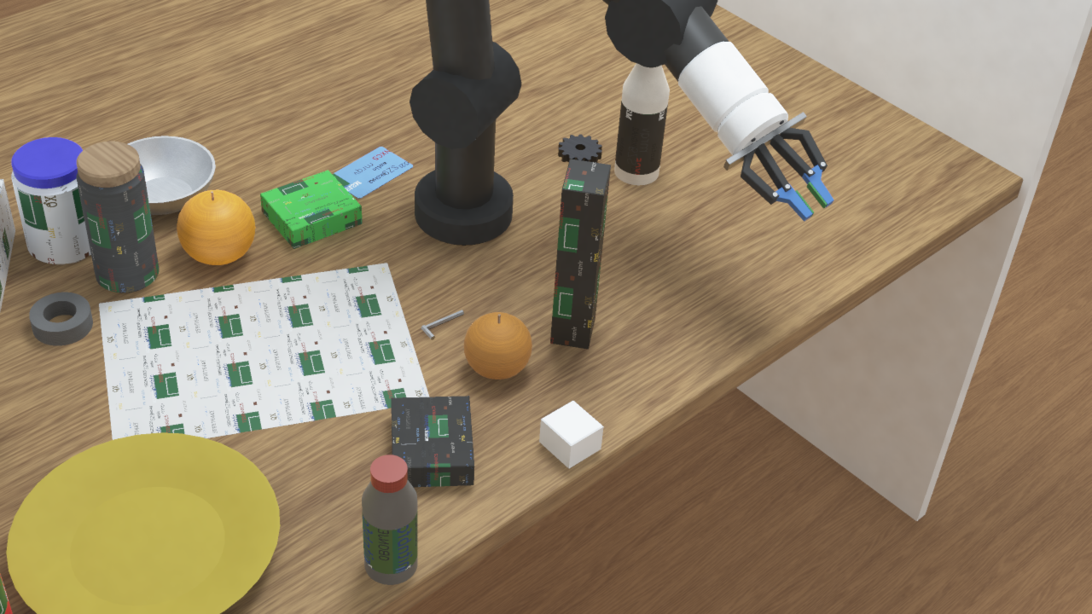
- How much distance separates the camera from point 122,153? Report lengths in m.
- 1.47 metres.
- What distance is the hex key seen at 439,322 from the camera at? Report lengths in m.
- 1.54 metres.
- Estimate how far the box seen at 310,209 lies from point 335,381 in the physical scene. Report lengths in m.
- 0.24 metres.
- So how far is the card seen at 371,171 from the hex key seen at 439,322? Report lengths in m.
- 0.27 metres.
- Guess how far the jar seen at 50,200 is from the lens. Report lengths in m.
- 1.51 metres.
- Verify: point 746,112 has smaller depth from the camera than the card seen at 371,171.
- Yes.
- Quick one: depth of the box seen at 310,209? Report lengths in m.
- 1.62 metres.
- Compare point 420,444 with point 709,277: which one is closer to the camera?
- Point 420,444.
